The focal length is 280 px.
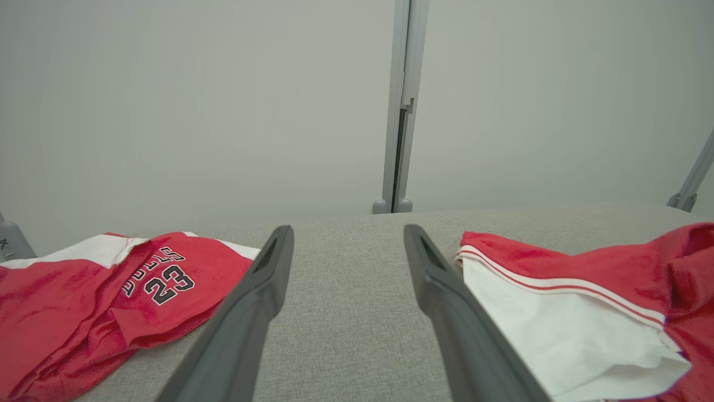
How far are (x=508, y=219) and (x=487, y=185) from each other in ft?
1.358

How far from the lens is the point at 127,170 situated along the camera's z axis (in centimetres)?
64.4

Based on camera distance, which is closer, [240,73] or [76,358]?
[76,358]

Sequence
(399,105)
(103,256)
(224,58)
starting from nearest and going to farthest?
(103,256), (224,58), (399,105)

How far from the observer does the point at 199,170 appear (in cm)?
67.2

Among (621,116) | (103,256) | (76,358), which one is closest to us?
(76,358)

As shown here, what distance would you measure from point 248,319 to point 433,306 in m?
0.050

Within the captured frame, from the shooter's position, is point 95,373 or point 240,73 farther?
point 240,73

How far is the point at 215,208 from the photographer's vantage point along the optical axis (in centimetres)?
72.1

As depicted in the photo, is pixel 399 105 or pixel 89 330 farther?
pixel 399 105

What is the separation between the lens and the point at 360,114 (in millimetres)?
677

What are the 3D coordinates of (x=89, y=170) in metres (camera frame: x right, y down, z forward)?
(-0.626, -0.073, 0.627)

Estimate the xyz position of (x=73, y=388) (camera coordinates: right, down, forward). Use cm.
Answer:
(-19.6, 12.9, 17.2)

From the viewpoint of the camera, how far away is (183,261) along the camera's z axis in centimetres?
27.1

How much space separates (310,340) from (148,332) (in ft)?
0.393

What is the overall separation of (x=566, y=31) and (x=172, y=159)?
0.984 m

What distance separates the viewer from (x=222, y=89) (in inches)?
23.91

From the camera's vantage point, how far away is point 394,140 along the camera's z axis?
2.363ft

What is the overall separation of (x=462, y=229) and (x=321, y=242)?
0.201 metres

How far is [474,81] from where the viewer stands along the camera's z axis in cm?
67.9

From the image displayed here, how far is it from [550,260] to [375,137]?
0.509 m

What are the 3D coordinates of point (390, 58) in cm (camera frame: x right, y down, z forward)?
(7.5, -31.9, 63.5)

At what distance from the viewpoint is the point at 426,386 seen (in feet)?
0.620
